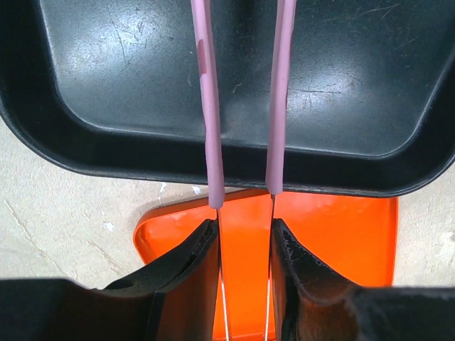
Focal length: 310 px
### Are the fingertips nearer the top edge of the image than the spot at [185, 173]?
No

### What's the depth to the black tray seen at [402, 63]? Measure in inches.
6.6 inches

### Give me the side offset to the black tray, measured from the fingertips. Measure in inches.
Right by 3.4 inches

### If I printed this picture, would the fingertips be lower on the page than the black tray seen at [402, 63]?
Yes

